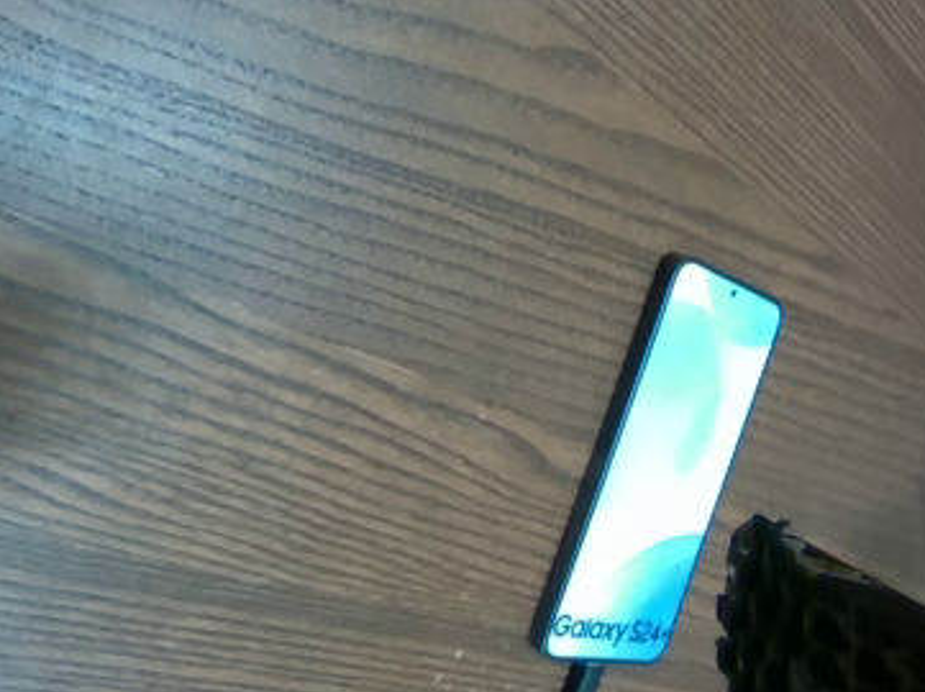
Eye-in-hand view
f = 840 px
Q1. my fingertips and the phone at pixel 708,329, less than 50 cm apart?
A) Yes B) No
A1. A

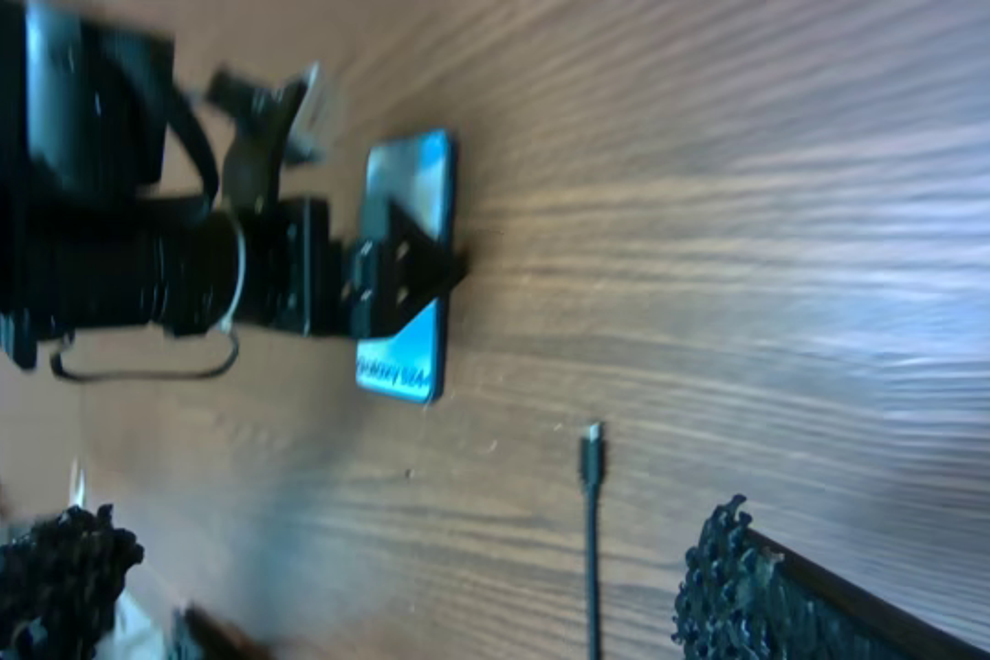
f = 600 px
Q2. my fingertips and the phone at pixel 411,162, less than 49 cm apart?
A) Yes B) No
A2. A

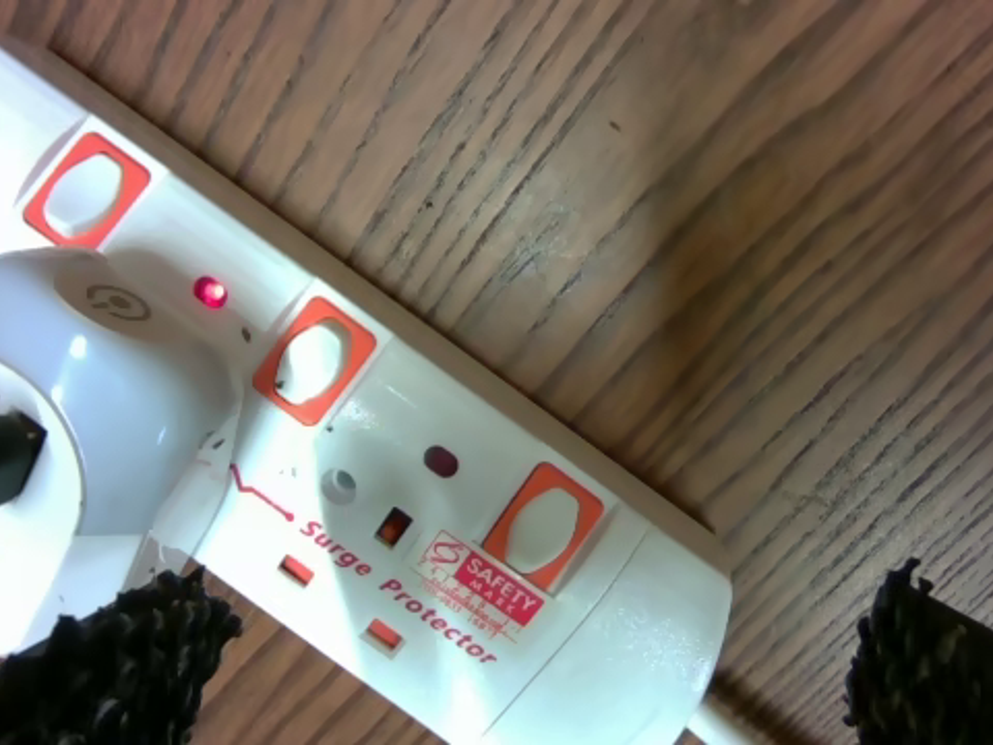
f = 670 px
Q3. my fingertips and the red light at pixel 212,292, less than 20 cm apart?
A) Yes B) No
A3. A

